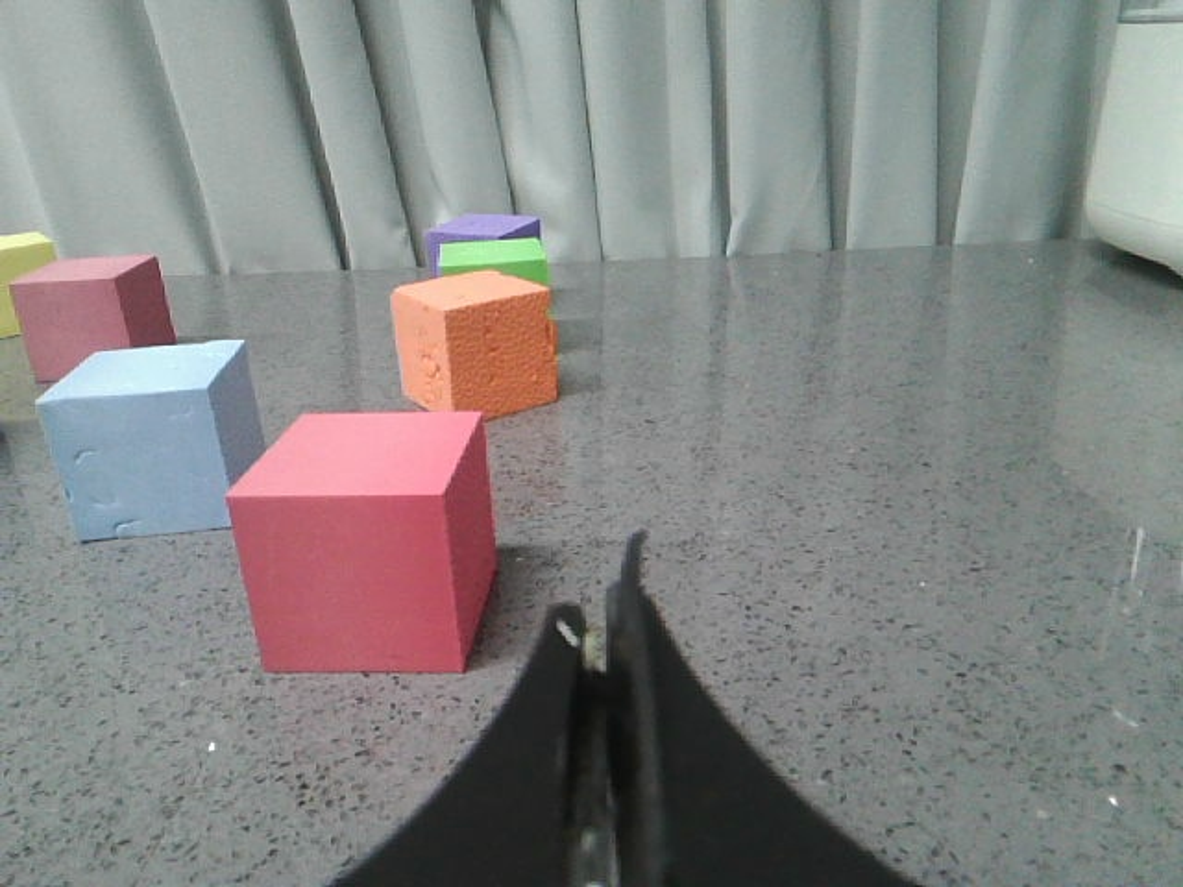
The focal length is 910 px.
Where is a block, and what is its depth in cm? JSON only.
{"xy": [363, 516], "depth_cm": 25.0}
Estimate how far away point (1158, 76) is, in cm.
56.5
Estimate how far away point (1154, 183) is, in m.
0.58
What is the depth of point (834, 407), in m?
0.45
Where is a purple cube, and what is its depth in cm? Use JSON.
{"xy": [477, 226], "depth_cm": 62.4}
